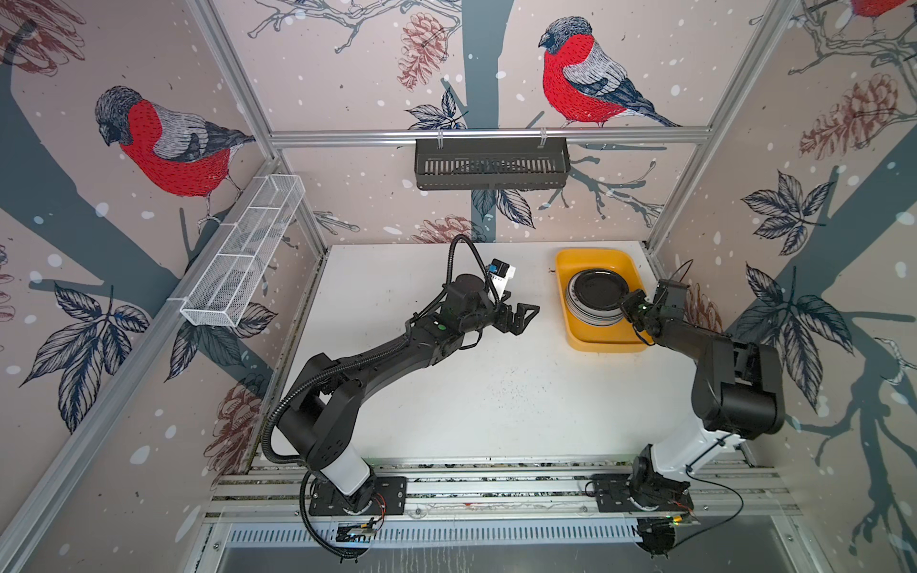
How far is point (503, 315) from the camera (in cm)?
72.2
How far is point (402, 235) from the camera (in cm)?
124.1
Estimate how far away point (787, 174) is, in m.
0.72
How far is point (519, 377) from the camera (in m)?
0.92
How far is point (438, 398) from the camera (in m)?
0.88
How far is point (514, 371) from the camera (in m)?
0.93
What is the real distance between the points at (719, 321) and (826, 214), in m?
0.38
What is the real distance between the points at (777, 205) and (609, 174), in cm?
43.1
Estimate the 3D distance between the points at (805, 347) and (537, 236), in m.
0.75
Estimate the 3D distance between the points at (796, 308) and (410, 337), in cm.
76.9
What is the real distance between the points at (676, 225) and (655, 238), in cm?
8.6
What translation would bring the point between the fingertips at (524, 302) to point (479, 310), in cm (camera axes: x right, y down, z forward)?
-10.6, 0.9, -10.0
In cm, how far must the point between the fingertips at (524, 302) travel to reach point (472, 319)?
17.1
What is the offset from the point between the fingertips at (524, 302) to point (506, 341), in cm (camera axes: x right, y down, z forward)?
-2.1, 12.4, 17.6
